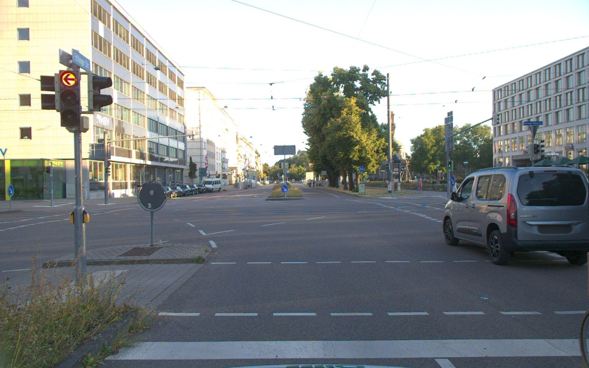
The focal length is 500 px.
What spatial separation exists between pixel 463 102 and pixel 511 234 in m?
18.6

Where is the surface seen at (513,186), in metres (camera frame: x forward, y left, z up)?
(9.19, -3.98, -0.09)

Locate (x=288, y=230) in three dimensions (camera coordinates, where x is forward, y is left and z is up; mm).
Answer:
(15849, 355, -1503)

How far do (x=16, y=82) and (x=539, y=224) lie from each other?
56443 millimetres

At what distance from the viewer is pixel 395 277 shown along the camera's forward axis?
328 inches

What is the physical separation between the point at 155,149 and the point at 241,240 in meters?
68.7

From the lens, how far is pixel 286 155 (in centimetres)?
4619

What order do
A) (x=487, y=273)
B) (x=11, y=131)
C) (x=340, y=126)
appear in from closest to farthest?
1. (x=487, y=273)
2. (x=11, y=131)
3. (x=340, y=126)

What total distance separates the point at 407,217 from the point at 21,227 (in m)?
15.1

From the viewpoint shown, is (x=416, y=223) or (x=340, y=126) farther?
(x=340, y=126)

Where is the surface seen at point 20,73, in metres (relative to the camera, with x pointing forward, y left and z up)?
(52.75, 29.72, 10.91)

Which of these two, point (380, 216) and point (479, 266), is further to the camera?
point (380, 216)

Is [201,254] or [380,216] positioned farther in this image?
[380,216]

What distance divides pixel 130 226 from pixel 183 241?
5.55m

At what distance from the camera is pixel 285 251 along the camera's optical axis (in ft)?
37.3

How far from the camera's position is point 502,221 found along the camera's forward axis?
9.26m

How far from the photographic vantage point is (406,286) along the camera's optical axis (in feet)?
24.7

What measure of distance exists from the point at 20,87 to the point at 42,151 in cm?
678

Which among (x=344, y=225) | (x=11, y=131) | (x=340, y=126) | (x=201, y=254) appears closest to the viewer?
(x=201, y=254)

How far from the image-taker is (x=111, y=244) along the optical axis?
1322cm

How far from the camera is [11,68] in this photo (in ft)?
171

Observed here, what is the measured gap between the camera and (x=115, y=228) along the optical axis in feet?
57.7

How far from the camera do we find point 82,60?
299 inches
